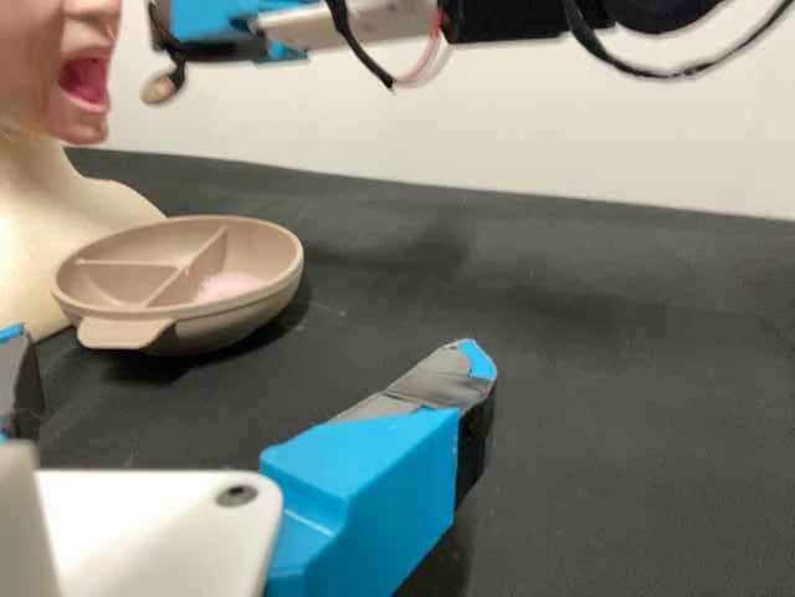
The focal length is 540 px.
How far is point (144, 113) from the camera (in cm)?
80.4
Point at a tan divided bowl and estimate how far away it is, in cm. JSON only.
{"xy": [242, 312], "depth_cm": 36.8}
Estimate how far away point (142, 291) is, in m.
0.435
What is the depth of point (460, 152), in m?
0.669
